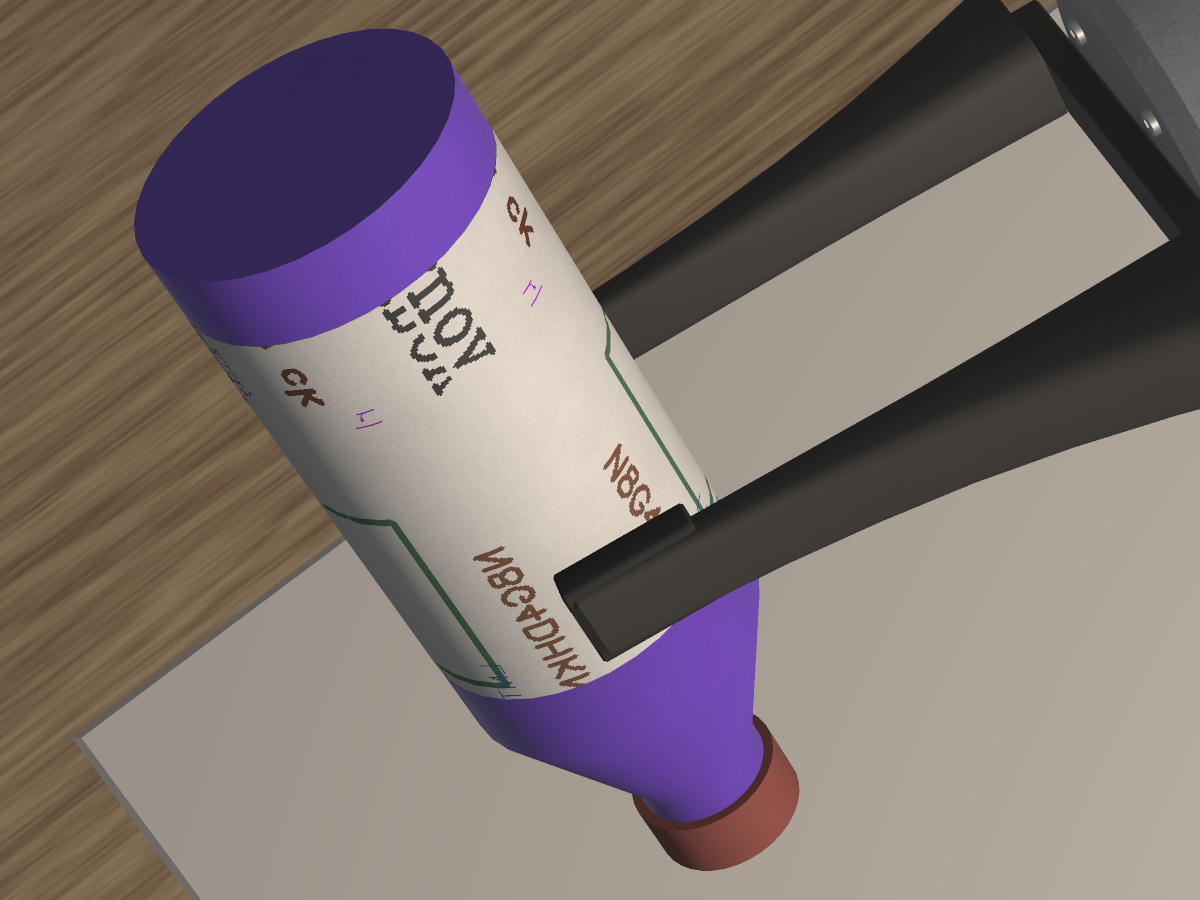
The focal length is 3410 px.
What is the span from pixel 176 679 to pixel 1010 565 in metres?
0.217

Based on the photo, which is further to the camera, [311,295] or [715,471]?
[715,471]

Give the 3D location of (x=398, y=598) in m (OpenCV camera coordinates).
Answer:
(-0.036, 0.026, 0.601)

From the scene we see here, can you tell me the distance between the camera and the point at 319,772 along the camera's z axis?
2.853 ft

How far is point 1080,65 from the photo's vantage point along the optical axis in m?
0.622

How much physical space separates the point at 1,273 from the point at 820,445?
45.50 inches

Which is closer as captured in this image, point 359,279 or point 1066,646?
point 359,279

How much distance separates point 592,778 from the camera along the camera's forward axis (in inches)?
25.00

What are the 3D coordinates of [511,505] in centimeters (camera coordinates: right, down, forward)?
(-1.5, 0.9, 57.6)

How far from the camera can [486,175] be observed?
556mm

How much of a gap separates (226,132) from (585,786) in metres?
0.330

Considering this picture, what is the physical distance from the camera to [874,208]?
2.095 feet

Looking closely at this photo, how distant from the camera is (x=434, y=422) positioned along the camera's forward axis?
0.562 metres

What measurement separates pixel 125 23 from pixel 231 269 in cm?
119.5

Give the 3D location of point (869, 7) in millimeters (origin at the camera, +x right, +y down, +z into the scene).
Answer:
(135, -222, 1708)

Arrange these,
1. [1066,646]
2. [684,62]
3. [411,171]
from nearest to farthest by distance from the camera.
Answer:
[411,171], [1066,646], [684,62]

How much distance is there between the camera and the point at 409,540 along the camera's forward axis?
0.581 m

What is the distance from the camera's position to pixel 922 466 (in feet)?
1.883

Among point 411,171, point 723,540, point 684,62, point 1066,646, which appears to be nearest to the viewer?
point 411,171

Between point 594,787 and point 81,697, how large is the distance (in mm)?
807

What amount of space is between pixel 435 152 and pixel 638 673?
11.1 cm

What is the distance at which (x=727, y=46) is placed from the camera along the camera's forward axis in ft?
5.592
